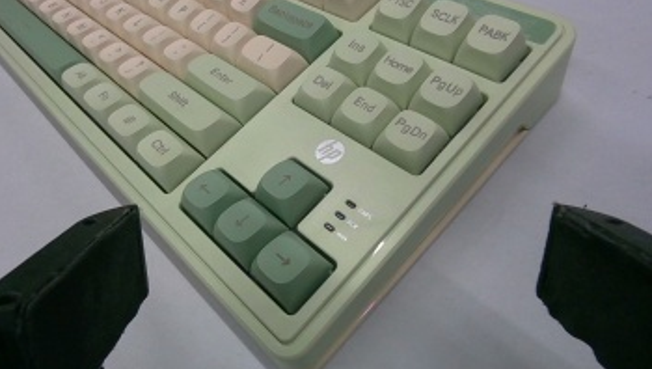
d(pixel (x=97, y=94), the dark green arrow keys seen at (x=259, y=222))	4.1 inches.
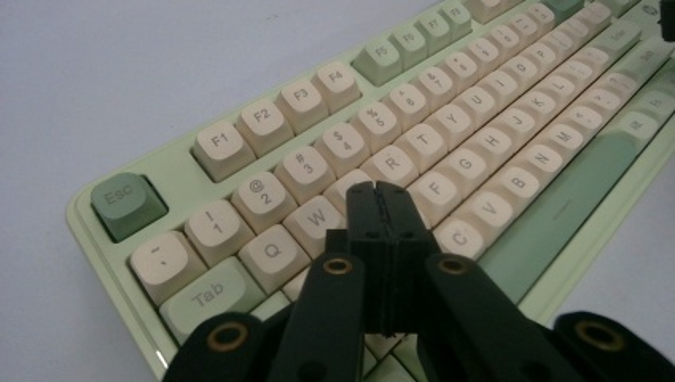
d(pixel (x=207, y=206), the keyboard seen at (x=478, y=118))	4.7 inches.
